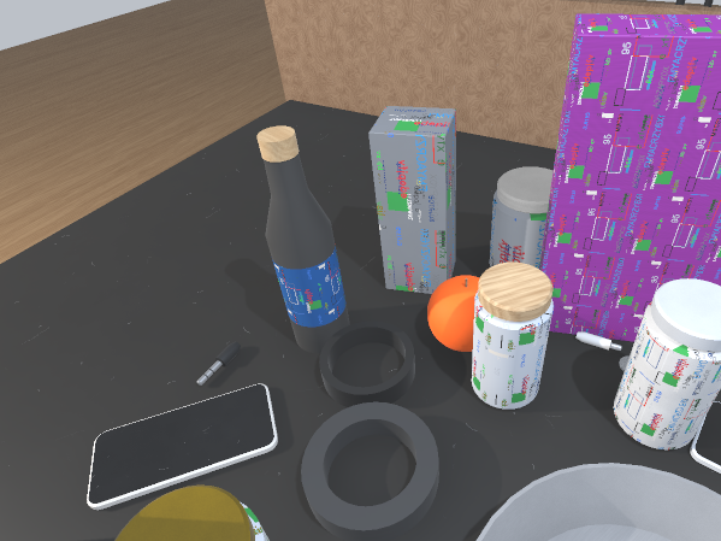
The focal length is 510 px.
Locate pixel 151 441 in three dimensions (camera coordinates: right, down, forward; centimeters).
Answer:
(-18.3, 15.2, 47.5)

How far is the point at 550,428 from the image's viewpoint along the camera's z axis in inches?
17.16

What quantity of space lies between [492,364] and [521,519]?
120 mm

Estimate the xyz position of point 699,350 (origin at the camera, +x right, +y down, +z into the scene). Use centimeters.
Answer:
(23.6, 5.5, 32.8)

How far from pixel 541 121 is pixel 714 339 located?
573mm

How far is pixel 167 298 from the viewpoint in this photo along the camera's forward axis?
0.64 meters

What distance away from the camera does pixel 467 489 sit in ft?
1.33

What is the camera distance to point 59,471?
1.556ft

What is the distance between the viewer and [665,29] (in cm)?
33.1

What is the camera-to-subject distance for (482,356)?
0.43 meters

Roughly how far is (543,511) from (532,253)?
272mm

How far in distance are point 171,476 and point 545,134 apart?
0.72m

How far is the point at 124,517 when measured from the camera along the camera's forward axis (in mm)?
432

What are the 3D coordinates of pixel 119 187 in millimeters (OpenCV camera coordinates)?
(-976, -341, 2220)

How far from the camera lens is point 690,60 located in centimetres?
32.5

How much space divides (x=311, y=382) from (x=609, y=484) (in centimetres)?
28.3

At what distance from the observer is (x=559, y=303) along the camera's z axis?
19.38 inches
